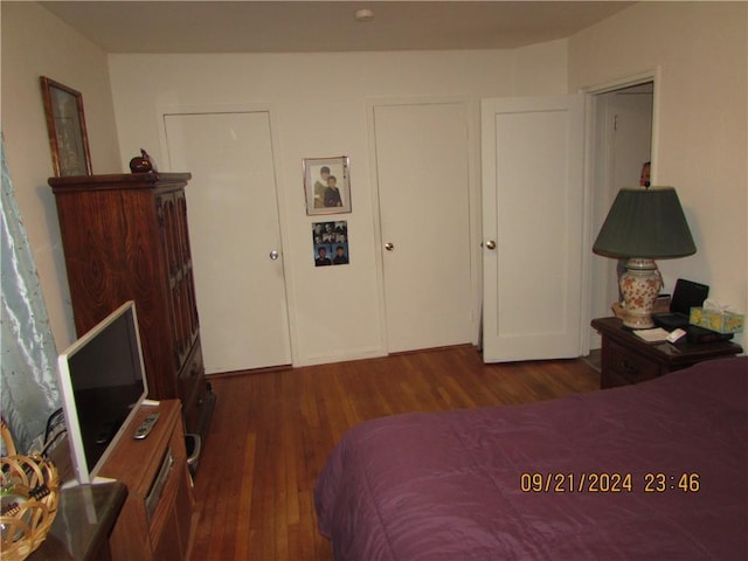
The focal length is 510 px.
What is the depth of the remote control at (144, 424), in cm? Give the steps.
Edge pixels: (155, 412), (137, 440)
Actual size parallel to the image plane ≈ 12.3 cm
Apparent size = √((155 − 137)² + (440 − 412)²) = 33 px
Depth = focal length × actual size ÷ apparent size = 510 × 12.3 ÷ 33 = 190.1 cm
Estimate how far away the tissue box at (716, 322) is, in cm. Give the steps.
Edge pixels: (689, 316), (744, 324)
Actual size parallel to the image plane ≈ 24.8 cm
Apparent size = √((744 − 689)² + (324 − 316)²) = 56 px
Depth = focal length × actual size ÷ apparent size = 510 × 24.8 ÷ 56 = 225.9 cm
